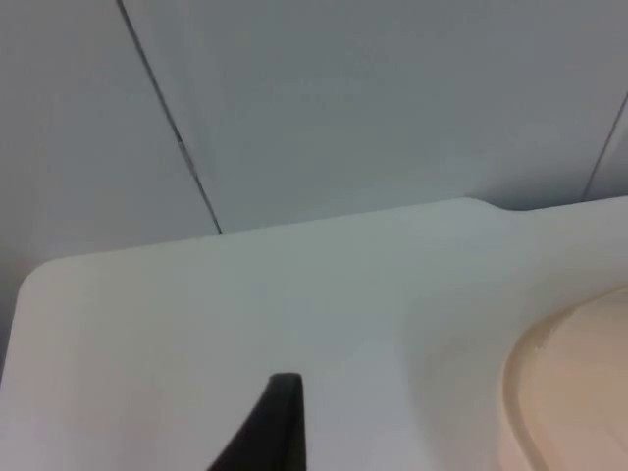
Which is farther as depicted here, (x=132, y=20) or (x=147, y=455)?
(x=147, y=455)

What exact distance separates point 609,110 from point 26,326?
0.60 metres

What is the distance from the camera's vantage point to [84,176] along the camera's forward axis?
547 millimetres

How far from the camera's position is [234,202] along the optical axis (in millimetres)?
604

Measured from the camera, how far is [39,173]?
0.54m

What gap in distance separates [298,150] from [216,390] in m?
0.23

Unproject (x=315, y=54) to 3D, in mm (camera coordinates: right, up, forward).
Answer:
(-2, 146, 460)

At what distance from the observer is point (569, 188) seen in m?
0.65

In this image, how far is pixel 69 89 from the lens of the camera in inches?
18.25

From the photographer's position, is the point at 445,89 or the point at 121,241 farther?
the point at 121,241

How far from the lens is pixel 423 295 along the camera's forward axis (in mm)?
583

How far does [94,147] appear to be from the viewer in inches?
20.42

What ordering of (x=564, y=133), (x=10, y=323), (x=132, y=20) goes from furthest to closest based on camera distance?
(x=10, y=323) > (x=564, y=133) > (x=132, y=20)

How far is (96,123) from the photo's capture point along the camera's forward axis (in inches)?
19.49

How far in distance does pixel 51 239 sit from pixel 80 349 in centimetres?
12.1

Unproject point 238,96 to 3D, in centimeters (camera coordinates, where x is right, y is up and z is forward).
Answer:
(-6.4, 12.1, 48.7)

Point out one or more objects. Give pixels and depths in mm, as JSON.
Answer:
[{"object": "box", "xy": [565, 392], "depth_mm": 354}, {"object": "grey partition wall", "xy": [344, 108], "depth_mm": 512}]

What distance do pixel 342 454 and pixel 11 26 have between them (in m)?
0.41
